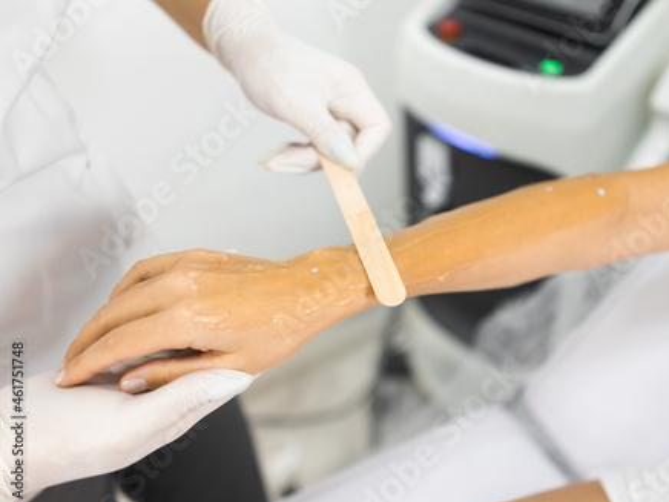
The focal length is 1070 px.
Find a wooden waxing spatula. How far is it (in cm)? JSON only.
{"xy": [365, 234], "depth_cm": 61.4}
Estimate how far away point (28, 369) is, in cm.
57.4
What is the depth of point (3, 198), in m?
0.59
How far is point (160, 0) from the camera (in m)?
0.70
